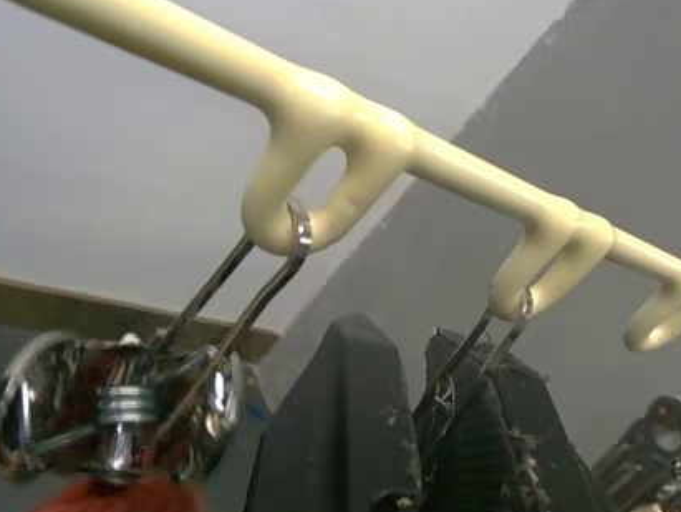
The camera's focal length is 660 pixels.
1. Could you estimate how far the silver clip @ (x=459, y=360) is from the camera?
8.9 centimeters
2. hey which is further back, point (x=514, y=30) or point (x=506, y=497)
Point (x=514, y=30)
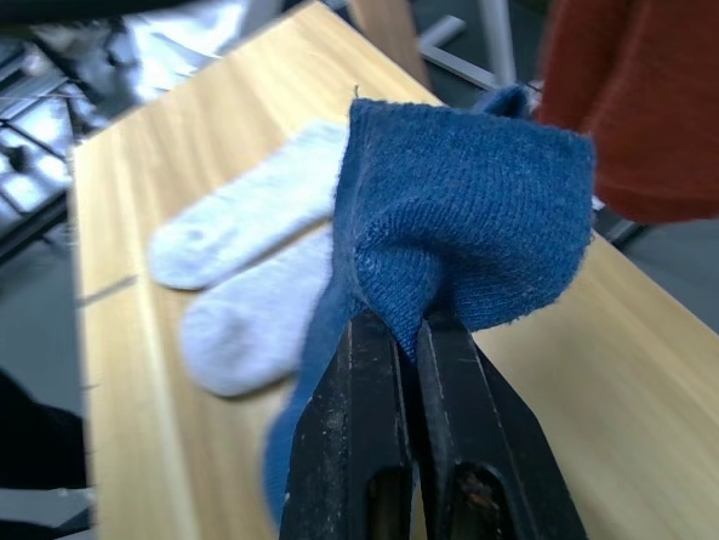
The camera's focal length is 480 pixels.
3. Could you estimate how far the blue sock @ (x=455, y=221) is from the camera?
8.5 centimeters
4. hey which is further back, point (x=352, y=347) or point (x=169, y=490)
Point (x=169, y=490)
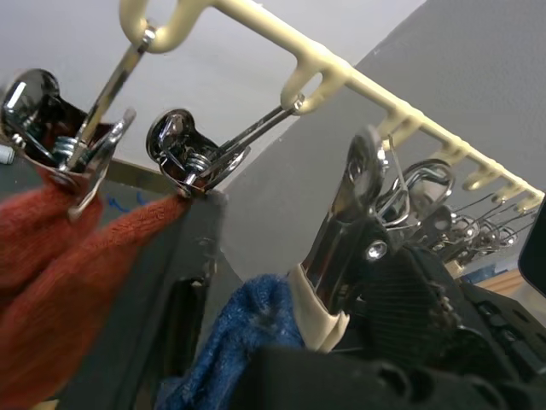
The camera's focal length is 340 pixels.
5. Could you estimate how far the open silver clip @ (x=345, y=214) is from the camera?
8.5 centimeters
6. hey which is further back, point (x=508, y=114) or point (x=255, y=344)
Point (x=508, y=114)
